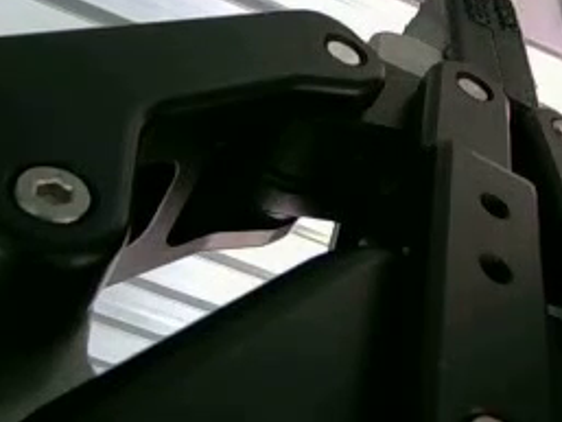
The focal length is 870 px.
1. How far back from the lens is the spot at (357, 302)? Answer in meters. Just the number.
0.084
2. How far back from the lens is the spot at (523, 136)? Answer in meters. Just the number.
0.127
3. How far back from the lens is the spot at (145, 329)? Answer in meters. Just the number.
0.554
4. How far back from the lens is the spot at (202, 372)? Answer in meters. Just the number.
0.071
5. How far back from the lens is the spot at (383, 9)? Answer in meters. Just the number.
0.391
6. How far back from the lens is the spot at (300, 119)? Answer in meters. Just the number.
0.113
